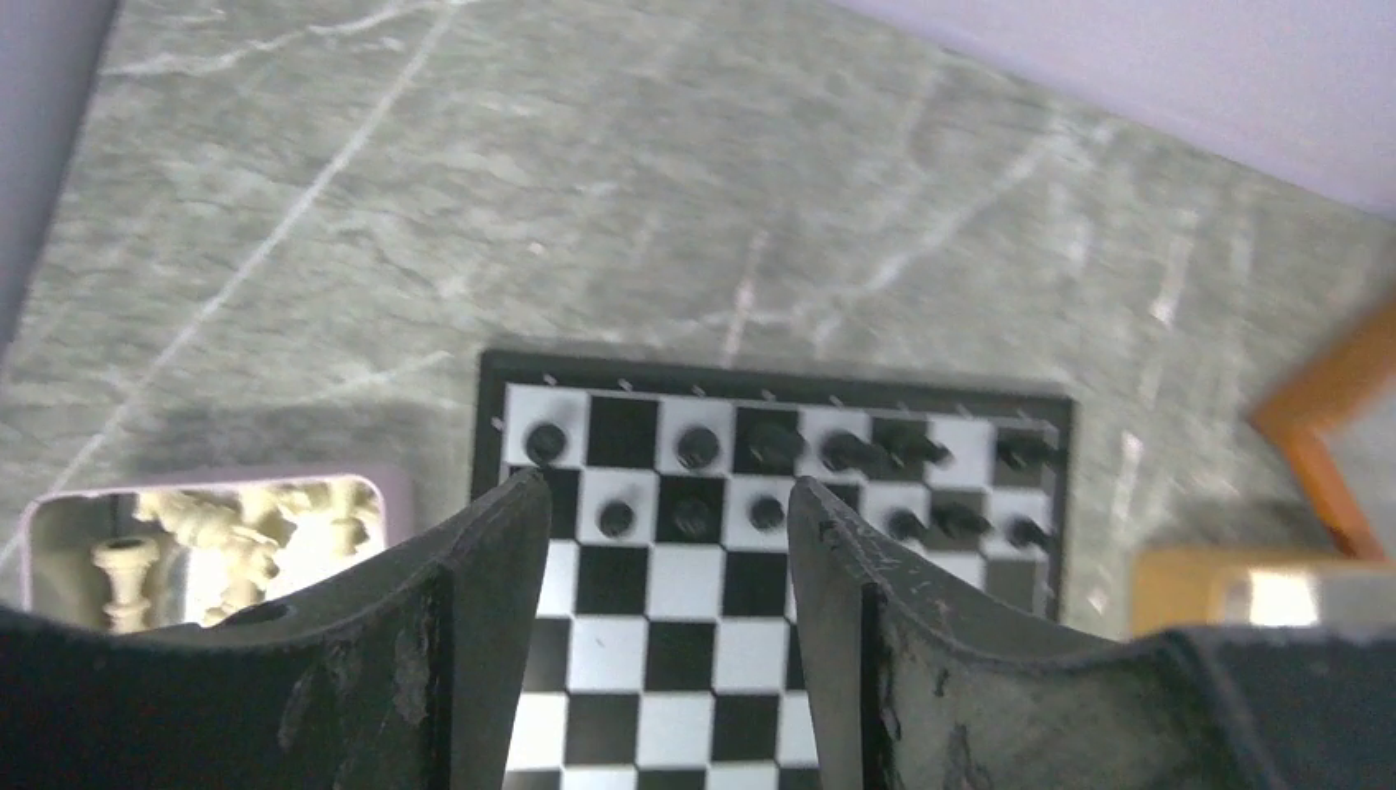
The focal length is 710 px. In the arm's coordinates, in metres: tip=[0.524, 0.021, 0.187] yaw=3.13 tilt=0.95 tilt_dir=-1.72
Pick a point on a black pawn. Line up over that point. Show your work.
Black pawn: at (545, 443)
Going straight down, the gripper lands at: (609, 456)
Offset right in the picture ≈ -0.026 m
Offset up in the picture ≈ 0.005 m
Picture right, in the arm's axes = (cos(yaw), sin(yaw)) = (cos(3.13), sin(3.13)) = (-1.000, 0.012)
Picture up, in the arm's axes = (-sin(yaw), cos(yaw)) = (-0.012, -1.000)
Move = offset right × picture right + offset up × picture up = -0.026 × (-1.000, 0.012) + 0.005 × (-0.012, -1.000) = (0.026, -0.005) m
Target = tip + move = (0.524, 0.021) + (0.026, -0.005) = (0.550, 0.016) m
Length of the move = √(0.026² + (-0.005)²) = 0.026 m
Lined up before moving (within 0.02 m)? 0.026 ≥ 0.02, so no
